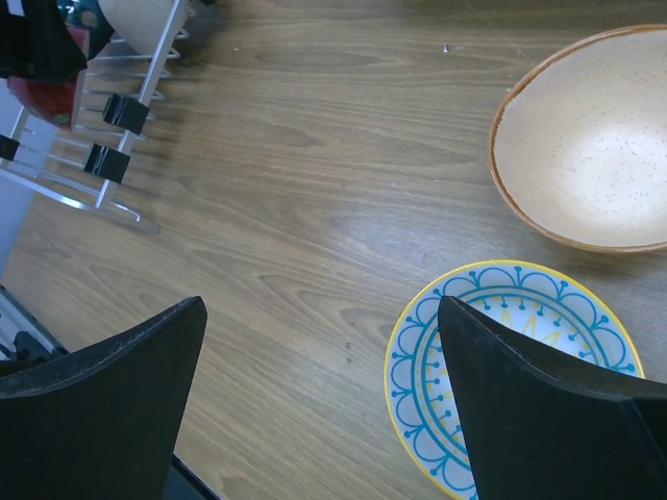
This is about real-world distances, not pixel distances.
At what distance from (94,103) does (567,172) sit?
0.641 meters

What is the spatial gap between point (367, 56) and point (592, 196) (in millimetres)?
220

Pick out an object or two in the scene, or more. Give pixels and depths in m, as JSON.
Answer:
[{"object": "blue-patterned bowl", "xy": [444, 404], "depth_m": 0.245}]

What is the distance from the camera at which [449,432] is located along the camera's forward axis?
9.24 inches

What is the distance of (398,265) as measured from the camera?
0.301m

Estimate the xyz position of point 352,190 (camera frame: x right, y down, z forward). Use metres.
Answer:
(0.014, -0.051, 0.336)

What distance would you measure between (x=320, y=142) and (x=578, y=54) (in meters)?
0.209

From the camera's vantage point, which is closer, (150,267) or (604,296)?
(604,296)

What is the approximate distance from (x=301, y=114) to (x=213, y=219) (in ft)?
0.452

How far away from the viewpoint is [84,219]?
21.61 inches

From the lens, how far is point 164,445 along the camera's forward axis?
11.3cm

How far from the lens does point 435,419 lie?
0.236 m

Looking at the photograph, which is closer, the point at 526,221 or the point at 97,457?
the point at 97,457

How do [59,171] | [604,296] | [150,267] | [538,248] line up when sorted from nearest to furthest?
[604,296], [538,248], [150,267], [59,171]

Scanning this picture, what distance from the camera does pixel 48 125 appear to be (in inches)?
26.51

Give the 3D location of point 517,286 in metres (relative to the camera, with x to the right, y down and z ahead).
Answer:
(0.098, 0.019, 0.220)

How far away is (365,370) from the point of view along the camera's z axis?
11.75 inches

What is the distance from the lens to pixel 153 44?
0.438 meters
